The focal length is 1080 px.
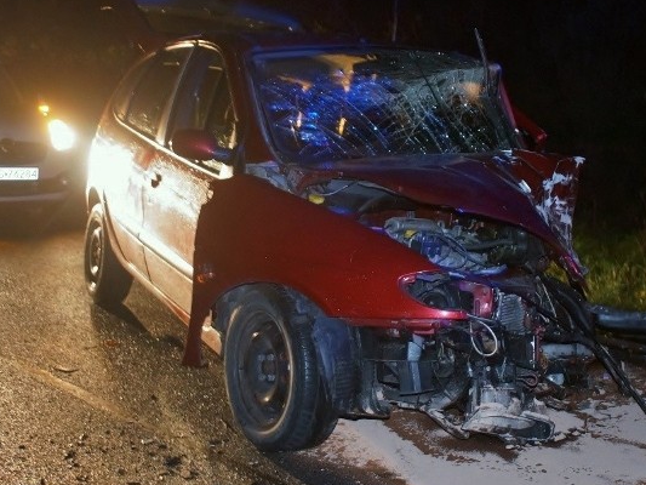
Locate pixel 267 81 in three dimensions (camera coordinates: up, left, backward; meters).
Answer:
(0.84, 0.29, -5.63)

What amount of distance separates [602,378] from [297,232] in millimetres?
2420

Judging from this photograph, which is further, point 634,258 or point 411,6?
point 411,6

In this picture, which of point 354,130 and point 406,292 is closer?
point 406,292

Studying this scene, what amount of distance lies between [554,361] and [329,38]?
2377 mm

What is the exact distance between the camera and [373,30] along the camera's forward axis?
2019 cm

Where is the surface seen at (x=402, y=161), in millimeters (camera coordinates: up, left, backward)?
(403, -400, -5366)

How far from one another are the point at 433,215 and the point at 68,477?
2.11 meters

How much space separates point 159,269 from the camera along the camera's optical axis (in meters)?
6.07

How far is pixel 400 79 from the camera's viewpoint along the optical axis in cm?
608

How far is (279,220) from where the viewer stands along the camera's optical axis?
478 cm

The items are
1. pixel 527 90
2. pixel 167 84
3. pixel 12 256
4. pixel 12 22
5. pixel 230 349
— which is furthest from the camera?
pixel 12 22

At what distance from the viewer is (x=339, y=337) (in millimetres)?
4712

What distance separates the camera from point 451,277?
449cm

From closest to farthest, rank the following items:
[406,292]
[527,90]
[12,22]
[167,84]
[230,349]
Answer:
[406,292] < [230,349] < [167,84] < [527,90] < [12,22]

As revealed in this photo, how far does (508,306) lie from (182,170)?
6.57 ft

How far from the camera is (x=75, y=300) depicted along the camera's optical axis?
7.70 metres

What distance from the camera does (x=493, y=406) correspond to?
4604mm

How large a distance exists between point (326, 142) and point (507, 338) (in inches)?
59.1

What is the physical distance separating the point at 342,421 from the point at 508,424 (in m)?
1.11

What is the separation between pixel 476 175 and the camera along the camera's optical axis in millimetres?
5102

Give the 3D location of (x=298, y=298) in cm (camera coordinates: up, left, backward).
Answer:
(-25, 11, -483)

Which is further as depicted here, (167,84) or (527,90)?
(527,90)
